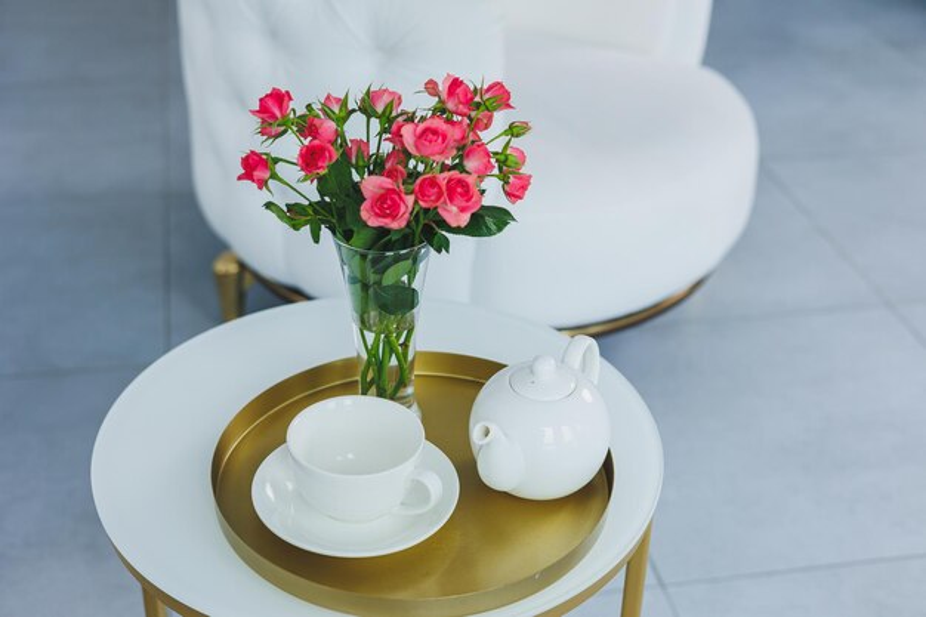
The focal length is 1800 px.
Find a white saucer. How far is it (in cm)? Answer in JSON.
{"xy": [343, 533], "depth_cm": 151.3}
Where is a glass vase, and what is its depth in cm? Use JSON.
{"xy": [385, 317], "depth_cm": 157.9}
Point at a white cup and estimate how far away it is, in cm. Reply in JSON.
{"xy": [360, 459], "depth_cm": 155.3}
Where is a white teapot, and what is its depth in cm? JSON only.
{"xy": [542, 425], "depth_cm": 151.8}
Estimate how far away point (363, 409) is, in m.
1.57
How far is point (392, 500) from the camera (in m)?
1.51
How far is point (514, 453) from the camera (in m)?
1.52
